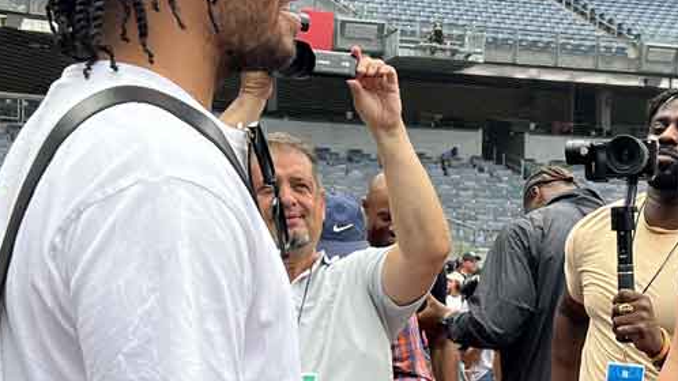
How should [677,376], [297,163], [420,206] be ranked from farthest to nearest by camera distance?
[297,163], [420,206], [677,376]

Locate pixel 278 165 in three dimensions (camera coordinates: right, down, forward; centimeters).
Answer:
(-17, -7, 411)

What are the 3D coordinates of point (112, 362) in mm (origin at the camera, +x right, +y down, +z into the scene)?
(-224, 172, 1502)

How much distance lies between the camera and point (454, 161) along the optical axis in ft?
98.0

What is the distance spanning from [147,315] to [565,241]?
4.08 meters

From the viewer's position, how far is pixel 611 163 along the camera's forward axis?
13.8ft

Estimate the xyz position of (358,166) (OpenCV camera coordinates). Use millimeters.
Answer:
(378, -448, 27579)

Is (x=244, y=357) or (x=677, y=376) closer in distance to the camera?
(x=244, y=357)

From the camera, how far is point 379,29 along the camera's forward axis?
2921 centimetres

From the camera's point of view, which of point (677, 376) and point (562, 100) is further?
point (562, 100)

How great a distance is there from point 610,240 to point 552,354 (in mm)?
815

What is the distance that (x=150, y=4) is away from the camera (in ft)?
5.74

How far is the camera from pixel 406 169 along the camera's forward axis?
3.42 meters

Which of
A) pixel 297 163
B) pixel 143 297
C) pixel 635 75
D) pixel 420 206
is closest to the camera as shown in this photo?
pixel 143 297

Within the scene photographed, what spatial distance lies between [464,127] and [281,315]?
31623mm

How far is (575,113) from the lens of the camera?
3368 cm

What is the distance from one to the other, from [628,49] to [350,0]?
6.17 meters

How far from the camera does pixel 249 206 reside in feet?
5.21

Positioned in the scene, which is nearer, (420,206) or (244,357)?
(244,357)

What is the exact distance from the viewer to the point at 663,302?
434cm

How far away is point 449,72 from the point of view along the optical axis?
31.7 m

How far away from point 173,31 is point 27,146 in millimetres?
212

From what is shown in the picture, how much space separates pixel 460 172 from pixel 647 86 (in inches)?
234
